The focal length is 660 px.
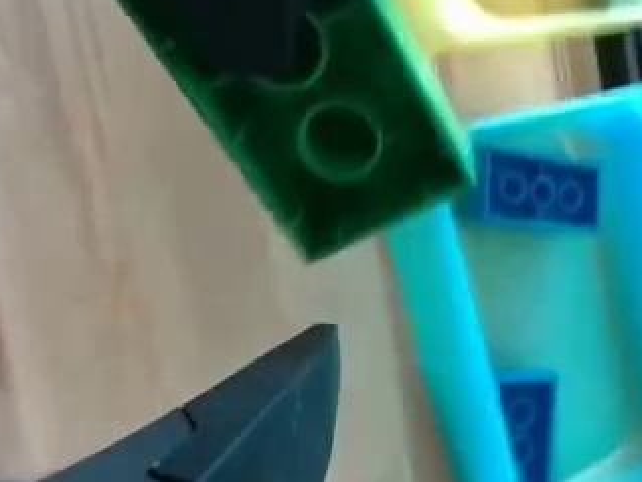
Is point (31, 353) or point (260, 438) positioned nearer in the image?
point (260, 438)

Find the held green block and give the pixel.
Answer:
[294, 94]

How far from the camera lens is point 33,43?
0.241 metres

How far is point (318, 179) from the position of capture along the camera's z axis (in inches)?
4.26

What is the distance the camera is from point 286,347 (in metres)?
0.098

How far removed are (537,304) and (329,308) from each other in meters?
0.106

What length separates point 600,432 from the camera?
0.319m

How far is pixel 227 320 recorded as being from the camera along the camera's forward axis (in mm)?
261

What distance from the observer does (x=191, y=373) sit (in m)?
0.256

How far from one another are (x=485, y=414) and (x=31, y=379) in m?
0.154

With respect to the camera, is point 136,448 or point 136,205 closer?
point 136,448

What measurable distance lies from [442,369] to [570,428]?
10.0 cm

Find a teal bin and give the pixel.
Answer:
[523,438]

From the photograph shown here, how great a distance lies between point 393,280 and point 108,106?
128 mm

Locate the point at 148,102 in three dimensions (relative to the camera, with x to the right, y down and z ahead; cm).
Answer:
(-6.0, -5.0, 25.3)

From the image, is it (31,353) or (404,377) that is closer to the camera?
(31,353)

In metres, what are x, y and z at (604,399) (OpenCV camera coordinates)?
(0.146, 0.083, 0.320)

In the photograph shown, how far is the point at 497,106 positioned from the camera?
0.305 meters

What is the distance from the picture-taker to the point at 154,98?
25.3 centimetres
